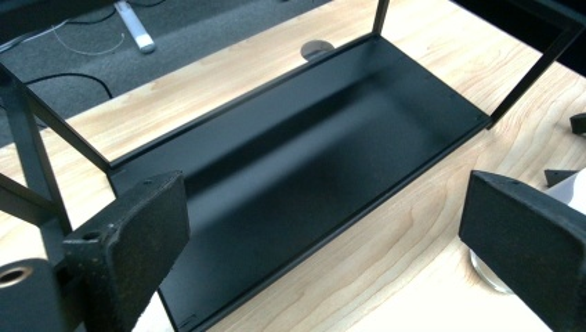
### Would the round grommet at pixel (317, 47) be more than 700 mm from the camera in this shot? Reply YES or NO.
NO

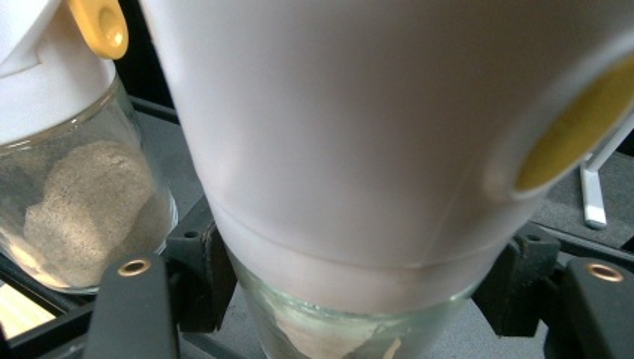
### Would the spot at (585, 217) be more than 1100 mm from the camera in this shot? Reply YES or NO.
YES

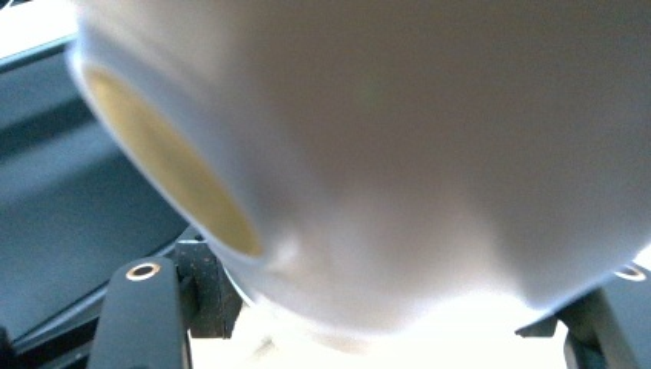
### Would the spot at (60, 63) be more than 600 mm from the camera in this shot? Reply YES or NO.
NO

